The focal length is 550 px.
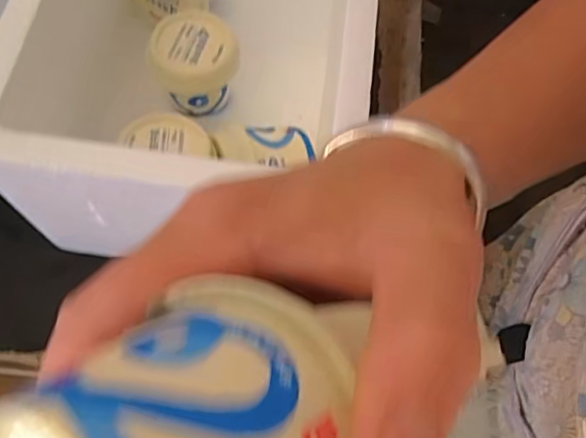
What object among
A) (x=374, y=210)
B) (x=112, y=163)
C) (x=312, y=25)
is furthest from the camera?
(x=312, y=25)

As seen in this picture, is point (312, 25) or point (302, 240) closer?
point (302, 240)

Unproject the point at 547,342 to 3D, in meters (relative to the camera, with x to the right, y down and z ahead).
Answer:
(0.150, 0.073, 0.334)

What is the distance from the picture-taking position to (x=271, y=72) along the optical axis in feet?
2.052

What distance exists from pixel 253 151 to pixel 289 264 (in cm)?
25.5

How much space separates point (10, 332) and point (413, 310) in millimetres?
381

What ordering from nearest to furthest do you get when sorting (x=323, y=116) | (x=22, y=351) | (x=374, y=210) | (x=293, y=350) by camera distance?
(x=293, y=350) < (x=374, y=210) < (x=22, y=351) < (x=323, y=116)

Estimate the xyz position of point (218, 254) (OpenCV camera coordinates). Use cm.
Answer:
(-1.9, 0.9, 13.9)

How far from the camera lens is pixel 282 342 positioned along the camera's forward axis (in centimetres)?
11.4

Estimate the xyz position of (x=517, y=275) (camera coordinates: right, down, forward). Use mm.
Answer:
(203, 51, 510)

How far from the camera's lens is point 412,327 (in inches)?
4.21

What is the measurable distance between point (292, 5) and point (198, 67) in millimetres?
207

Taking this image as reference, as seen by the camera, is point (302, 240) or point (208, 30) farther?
point (208, 30)

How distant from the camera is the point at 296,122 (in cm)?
65.7

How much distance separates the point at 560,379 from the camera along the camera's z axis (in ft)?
1.041

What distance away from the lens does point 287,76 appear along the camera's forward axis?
0.628 m

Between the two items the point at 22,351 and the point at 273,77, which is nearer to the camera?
the point at 22,351

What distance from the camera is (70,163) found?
0.940 ft

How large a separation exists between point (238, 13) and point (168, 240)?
494 millimetres

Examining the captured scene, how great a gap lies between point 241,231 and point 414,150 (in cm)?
6.6

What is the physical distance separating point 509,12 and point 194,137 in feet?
4.781

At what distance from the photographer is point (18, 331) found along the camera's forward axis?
1.333ft

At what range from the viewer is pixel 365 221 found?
139 millimetres
